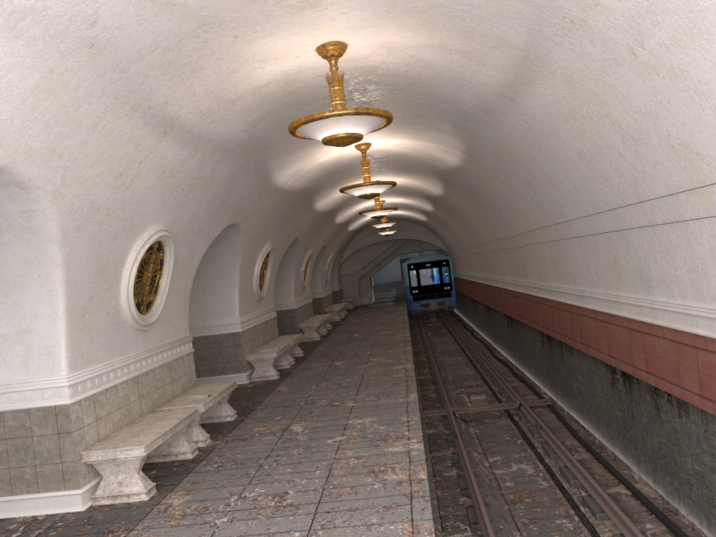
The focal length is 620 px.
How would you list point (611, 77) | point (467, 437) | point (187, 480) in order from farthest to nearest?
point (467, 437)
point (187, 480)
point (611, 77)

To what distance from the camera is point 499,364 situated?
52.7ft

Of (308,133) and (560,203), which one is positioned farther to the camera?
(560,203)

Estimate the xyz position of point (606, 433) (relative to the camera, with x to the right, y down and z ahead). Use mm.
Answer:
(3472, 2300, 8660)

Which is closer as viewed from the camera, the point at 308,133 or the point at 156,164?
the point at 308,133

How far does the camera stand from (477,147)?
919cm

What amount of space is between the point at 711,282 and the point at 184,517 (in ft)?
15.4

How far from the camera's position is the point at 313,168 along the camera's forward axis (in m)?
11.4

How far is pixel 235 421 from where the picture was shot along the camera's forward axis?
846 cm

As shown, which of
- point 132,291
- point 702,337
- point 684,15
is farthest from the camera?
point 132,291

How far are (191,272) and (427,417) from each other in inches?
208

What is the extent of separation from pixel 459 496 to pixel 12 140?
20.1ft

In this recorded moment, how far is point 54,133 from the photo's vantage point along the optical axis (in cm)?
451

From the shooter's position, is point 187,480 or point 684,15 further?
point 187,480

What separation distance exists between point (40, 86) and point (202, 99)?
2015mm

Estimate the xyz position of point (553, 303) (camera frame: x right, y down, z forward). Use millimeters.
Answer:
(3290, 583, 10439)

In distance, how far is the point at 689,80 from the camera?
12.9ft

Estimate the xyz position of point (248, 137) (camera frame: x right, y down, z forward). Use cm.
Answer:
(-136, -163, 770)

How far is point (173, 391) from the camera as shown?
317 inches

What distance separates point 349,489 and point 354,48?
13.4 ft

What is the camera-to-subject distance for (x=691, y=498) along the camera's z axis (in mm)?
6101

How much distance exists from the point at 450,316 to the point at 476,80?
2516cm

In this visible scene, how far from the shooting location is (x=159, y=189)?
672 centimetres
